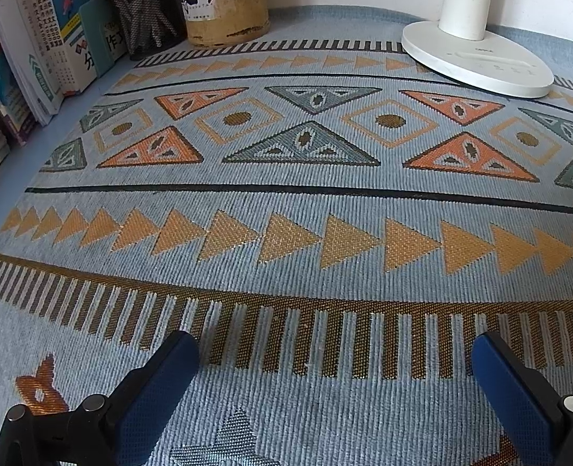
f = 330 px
camera-nearest of the spot at [263, 32] and the spot at [192, 230]:
The spot at [192, 230]
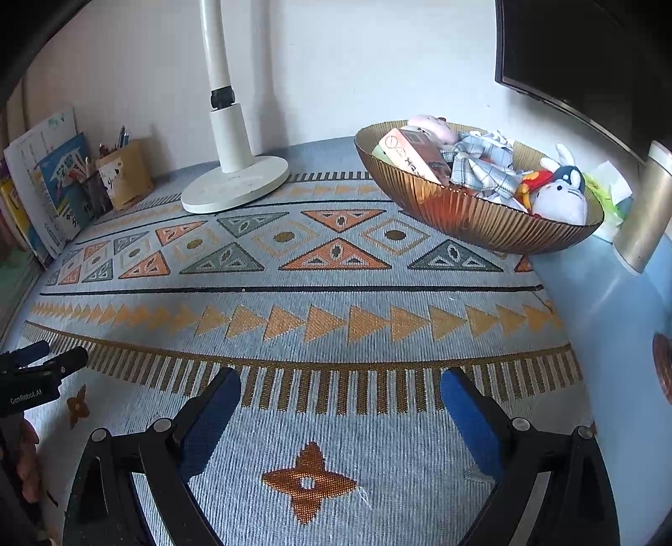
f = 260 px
camera-nearest of the spot at [353, 368] and the spot at [490, 424]:
The spot at [490, 424]
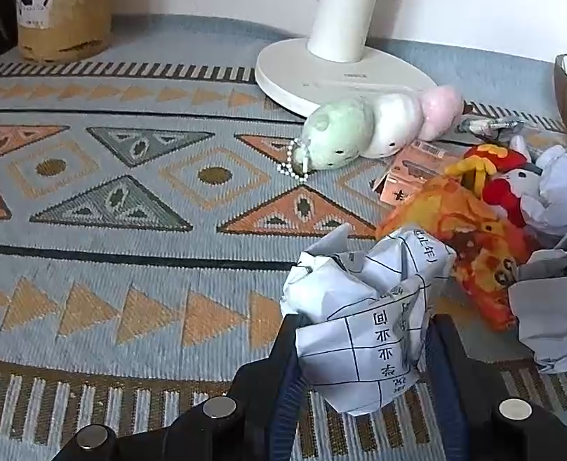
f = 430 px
camera-nearest of the spot at [163, 321] and the spot at [424, 38]:
The spot at [163, 321]
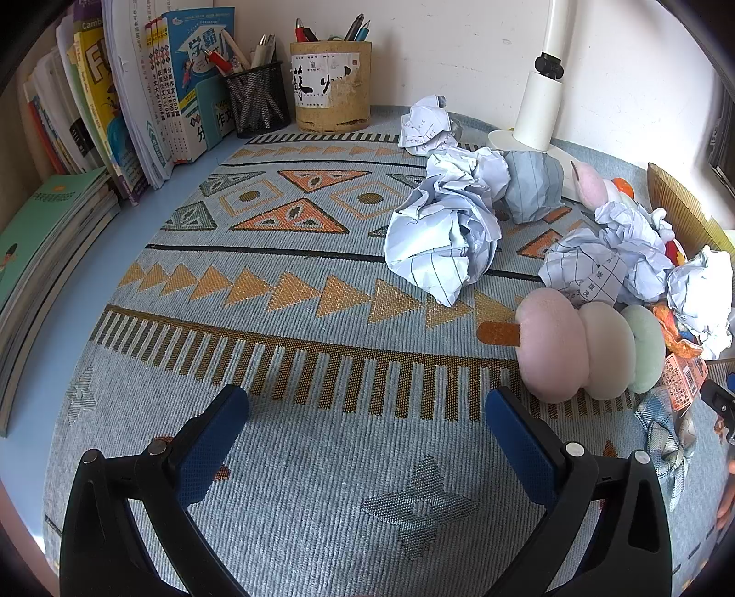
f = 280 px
camera-nearest of the spot at [266, 234] and the spot at [523, 426]:
The spot at [523, 426]
